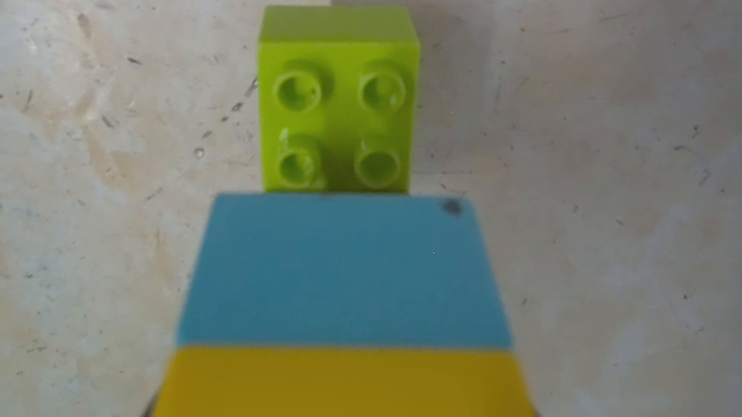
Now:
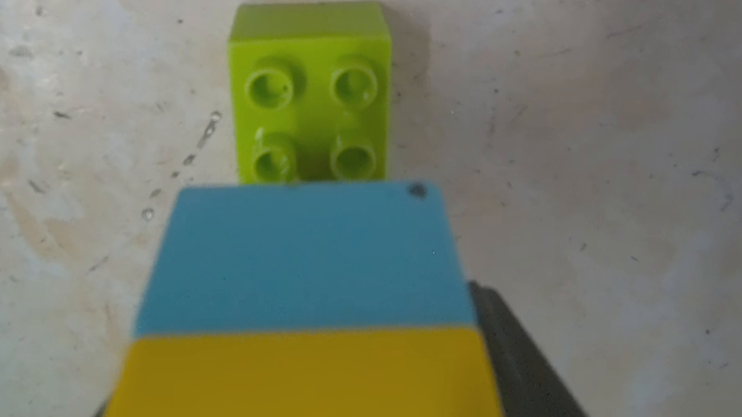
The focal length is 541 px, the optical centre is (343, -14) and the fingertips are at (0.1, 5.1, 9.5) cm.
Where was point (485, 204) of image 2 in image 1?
[490, 163]
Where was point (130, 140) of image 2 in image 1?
[189, 86]
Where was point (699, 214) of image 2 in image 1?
[680, 186]
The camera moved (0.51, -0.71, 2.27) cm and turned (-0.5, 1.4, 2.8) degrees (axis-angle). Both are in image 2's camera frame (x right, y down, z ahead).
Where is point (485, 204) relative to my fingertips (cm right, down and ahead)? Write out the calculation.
In image 1: (490, 163)
Lens distortion: small
Without the rotation = (490, 163) rotated by (0.5, -1.4, -2.8) degrees = (484, 150)
Disparity in y = 150 - 204 = -54 px
Pixels from centre = 150 - (-14) = 164 px
Depth = (focal length × move down - pixels from centre × move ahead) / disparity = (541 × (-0.71) - 164 × 2.27) / (-54) = (-384.11 - 372.28) / (-54) = -756.39 / (-54) = 14.0 cm
Right of the camera ≈ 3.7 cm
Down from the camera ≈ 5.2 cm
Offset = (right, down, depth) - fingertips = (3.7, 5.2, 14.0) - (0.1, 5.1, 9.5) = (3.6, 0.1, 4.5) cm
Is that point where the fingertips would close? no
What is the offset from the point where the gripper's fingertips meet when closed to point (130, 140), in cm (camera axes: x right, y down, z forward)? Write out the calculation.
In image 1: (189, 86)
Lens distortion: small
Without the rotation = (189, 86) rotated by (0.5, -1.4, -2.8) degrees = (180, 90)
Disparity in x = 180 - 130 = 50 px
Pixels from centre = 180 - 343 = -163 px
Depth = (focal length × move right - pixels from centre × move ahead) / disparity = (541 × 0.51 - (-163) × 2.27) / 50 = (275.91 - (-370.01)) / 50 = 645.92 / 50 = 12.9 cm
Right of the camera ≈ -5.1 cm
Down from the camera ≈ 3.4 cm
Offset = (right, down, depth) - fingertips = (-5.1, 3.4, 12.9) - (0.1, 5.1, 9.5) = (-5.2, -1.7, 3.4) cm
Is that point where the fingertips would close? no
